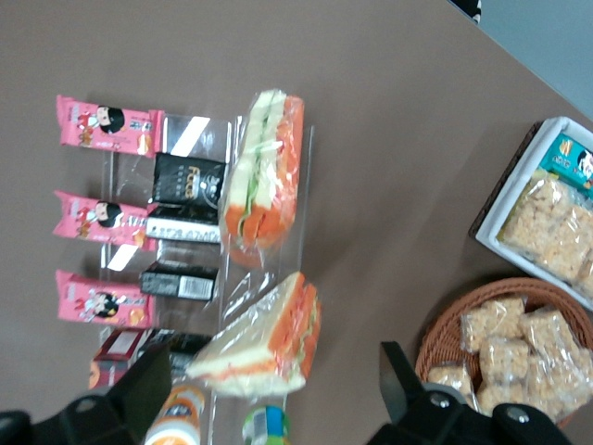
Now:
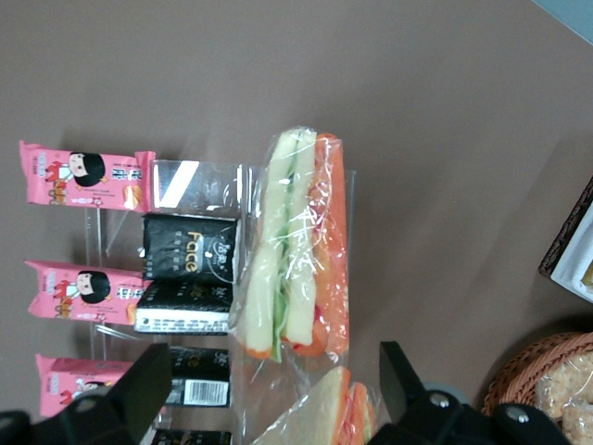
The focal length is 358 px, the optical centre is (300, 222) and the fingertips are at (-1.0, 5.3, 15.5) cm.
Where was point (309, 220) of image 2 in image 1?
[276, 144]
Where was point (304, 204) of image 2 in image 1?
[273, 134]
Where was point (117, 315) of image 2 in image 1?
[125, 238]
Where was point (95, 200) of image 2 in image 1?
[115, 145]
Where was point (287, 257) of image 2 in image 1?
[259, 162]
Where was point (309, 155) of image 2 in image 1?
[280, 106]
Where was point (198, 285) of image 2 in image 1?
[194, 208]
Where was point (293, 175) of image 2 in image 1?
[267, 117]
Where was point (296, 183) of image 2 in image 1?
[269, 122]
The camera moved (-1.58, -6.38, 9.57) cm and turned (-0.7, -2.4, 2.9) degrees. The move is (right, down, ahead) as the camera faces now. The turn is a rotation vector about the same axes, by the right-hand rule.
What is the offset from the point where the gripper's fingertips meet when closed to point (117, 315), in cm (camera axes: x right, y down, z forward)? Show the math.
In image 1: (125, 238)
Lens distortion: small
With the camera's turn undone = (125, 238) rotated by (0.7, 2.4, -2.9) degrees = (144, 242)
Disparity in y = 242 - 315 = -73 px
Pixels from centre = 242 - 222 = 20 px
Depth = (focal length * move down - pixels from centre * move ahead) / disparity = (358 * (-6.38) - 20 * 9.57) / (-73) = (-2284.04 - 191.4) / (-73) = -2475.44 / (-73) = 33.9 cm
Right of the camera ~ -17.6 cm
Down from the camera ~ 8.8 cm
From the fingertips = (right, down, depth) - fingertips = (-17.6, 8.8, 33.9) - (-1.0, 5.3, 15.5) = (-16.6, 3.5, 18.4) cm
Would the fingertips close on that exact spot? no
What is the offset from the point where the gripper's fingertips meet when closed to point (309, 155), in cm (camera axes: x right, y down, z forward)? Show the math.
In image 1: (280, 106)
Lens distortion: small
With the camera's turn undone = (280, 106) rotated by (0.7, 2.4, -2.9) degrees = (289, 102)
Disparity in y = 102 - 155 = -53 px
Pixels from centre = 102 - 222 = -120 px
Depth = (focal length * move down - pixels from centre * move ahead) / disparity = (358 * (-6.38) - (-120) * 9.57) / (-53) = (-2284.04 - (-1148.4)) / (-53) = -1135.64 / (-53) = 21.4 cm
Right of the camera = (x - centre x) * depth / focal length = (309 - 300) * 21.4 / 358 = 0.5 cm
Down from the camera = (y - centre y) * depth / focal length = (155 - 222) * 21.4 / 358 = -4.0 cm
From the fingertips = (right, down, depth) - fingertips = (0.5, -4.0, 21.4) - (-1.0, 5.3, 15.5) = (1.5, -9.3, 5.9) cm
Would the fingertips close on that exact spot? no
